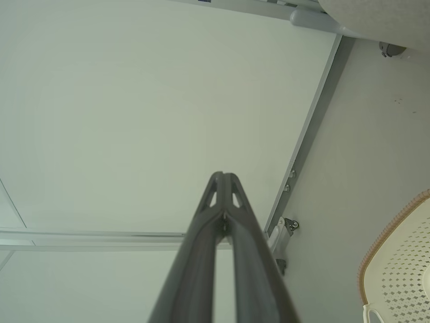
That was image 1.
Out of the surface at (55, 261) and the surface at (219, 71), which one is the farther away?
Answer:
the surface at (55, 261)
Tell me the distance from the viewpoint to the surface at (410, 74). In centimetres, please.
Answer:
49.3 centimetres
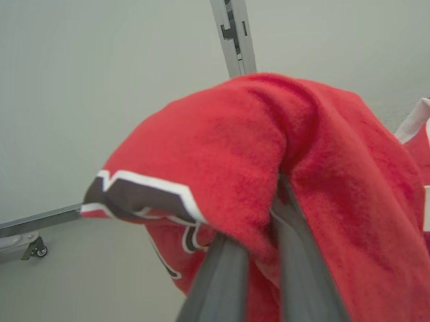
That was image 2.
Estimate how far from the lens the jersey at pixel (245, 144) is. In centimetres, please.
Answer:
8.9 centimetres
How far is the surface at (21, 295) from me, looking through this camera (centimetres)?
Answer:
78.6 centimetres
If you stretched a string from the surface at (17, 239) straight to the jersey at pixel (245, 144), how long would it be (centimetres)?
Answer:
103.3 centimetres
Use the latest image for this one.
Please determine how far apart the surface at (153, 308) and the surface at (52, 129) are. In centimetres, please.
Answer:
56.7 centimetres
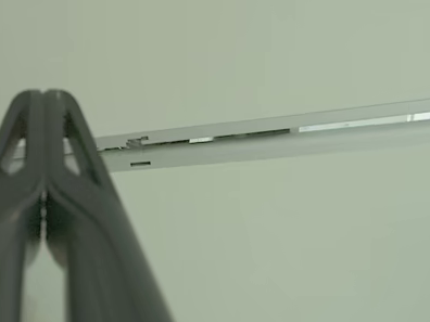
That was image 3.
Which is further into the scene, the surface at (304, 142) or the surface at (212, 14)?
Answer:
the surface at (304, 142)
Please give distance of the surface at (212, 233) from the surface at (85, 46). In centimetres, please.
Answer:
47.3 centimetres
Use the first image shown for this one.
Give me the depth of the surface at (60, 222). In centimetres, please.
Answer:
101.4 centimetres
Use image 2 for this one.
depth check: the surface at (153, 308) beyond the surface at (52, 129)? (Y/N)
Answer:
N
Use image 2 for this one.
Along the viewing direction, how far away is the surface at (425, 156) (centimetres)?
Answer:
18.6 centimetres
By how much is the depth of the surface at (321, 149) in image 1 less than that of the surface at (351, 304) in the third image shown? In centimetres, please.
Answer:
46.5 centimetres
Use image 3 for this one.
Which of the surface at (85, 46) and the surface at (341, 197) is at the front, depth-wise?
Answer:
the surface at (85, 46)
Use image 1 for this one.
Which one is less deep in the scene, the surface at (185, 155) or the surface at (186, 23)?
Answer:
the surface at (186, 23)
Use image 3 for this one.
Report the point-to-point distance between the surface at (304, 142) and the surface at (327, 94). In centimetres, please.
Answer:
9.8 centimetres
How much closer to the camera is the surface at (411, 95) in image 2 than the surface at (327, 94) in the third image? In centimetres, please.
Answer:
55.0 centimetres
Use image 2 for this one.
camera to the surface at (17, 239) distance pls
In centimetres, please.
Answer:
86.5 centimetres
